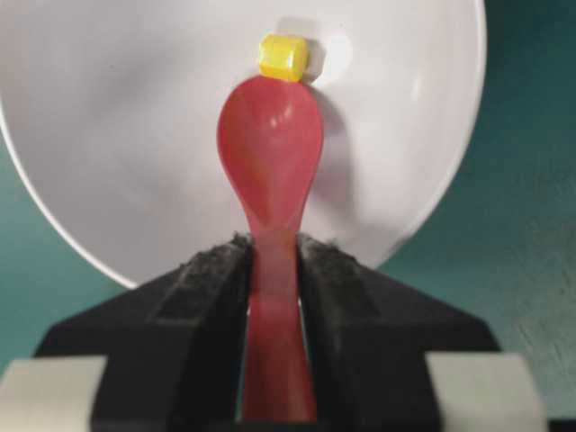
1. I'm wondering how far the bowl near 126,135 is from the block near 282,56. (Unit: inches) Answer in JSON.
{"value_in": 2.5}
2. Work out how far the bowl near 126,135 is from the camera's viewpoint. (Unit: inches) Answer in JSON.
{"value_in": 8.5}
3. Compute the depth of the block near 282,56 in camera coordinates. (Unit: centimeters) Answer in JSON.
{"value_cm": 20.1}
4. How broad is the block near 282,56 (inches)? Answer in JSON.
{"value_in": 0.7}
